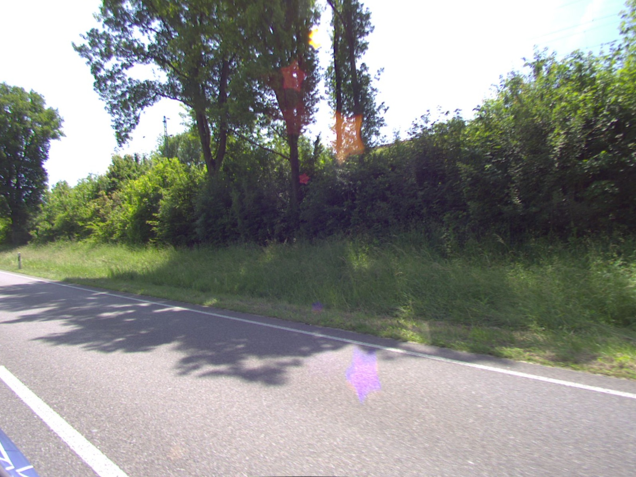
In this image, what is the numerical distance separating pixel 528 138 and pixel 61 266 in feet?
79.0

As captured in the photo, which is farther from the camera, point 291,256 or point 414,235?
point 291,256

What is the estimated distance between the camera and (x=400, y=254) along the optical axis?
1237 centimetres

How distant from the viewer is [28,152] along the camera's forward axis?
184 ft

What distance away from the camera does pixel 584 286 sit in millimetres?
7864

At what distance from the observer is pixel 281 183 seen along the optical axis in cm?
2234

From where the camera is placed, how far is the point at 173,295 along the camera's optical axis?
35.4 feet

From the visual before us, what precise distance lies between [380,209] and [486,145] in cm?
405

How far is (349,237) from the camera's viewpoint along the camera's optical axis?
45.3 feet

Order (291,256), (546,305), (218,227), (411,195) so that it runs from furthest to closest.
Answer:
(218,227) → (291,256) → (411,195) → (546,305)

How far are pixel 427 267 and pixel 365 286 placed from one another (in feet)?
5.82

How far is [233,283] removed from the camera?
12687 millimetres

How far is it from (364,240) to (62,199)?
40752 millimetres

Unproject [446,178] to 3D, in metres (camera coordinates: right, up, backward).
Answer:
(4.86, 2.21, -15.12)

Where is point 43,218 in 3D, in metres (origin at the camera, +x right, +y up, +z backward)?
(-33.47, 2.39, -47.33)

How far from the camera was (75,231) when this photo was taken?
35.8m

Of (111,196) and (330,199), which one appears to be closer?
(330,199)

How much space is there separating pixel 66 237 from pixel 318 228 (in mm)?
30866

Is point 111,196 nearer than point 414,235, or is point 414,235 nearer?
point 414,235

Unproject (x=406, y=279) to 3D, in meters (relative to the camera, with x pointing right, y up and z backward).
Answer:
(2.00, -0.90, -9.03)

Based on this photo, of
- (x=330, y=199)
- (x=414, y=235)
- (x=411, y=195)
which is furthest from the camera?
(x=330, y=199)

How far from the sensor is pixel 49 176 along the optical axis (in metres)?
56.7

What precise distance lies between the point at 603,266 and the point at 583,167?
3.06m
